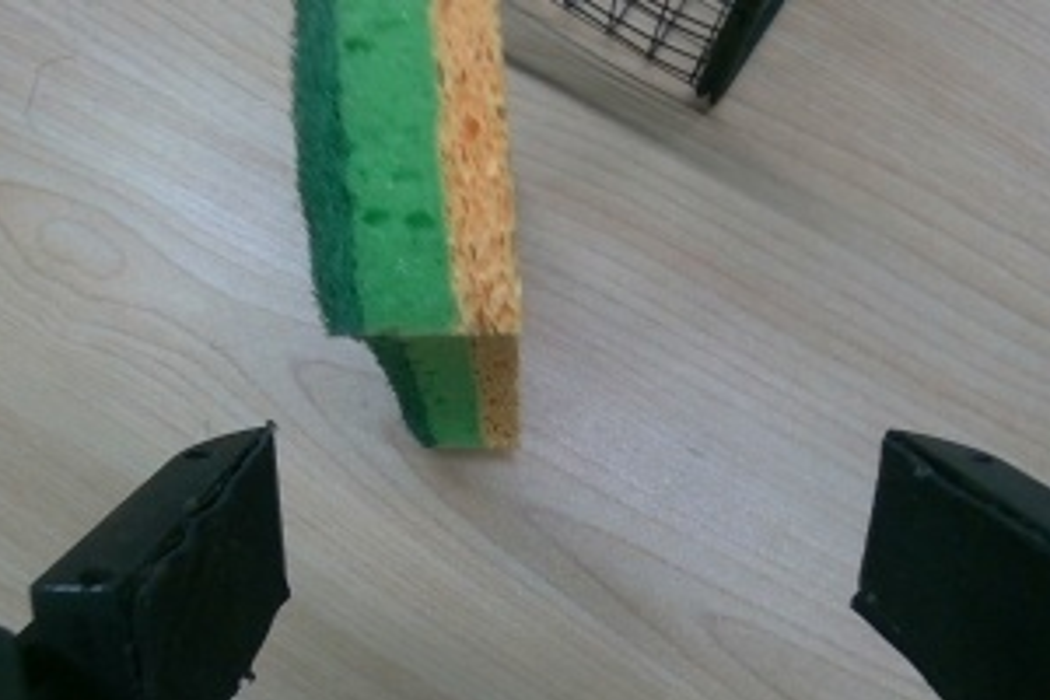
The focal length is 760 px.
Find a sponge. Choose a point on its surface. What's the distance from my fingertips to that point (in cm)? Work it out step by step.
Where the fingertips would meet: at (565, 478), depth ≈ 11.2 cm
Sponge: at (421, 194), depth ≈ 9.4 cm
Forward = object depth − fingertip depth = 9.4 − 11.2 = -1.8 cm
Right of the fingertips ≈ -1.9 cm
Down from the fingertips ≈ -3.6 cm
Straight-line distance = √(forward² + right² + down²) = √((-1.8)² + (-1.9)² + (-3.6)²) = 4.5 cm
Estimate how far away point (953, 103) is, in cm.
20.4
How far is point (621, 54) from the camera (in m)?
0.206
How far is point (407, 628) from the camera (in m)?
0.181
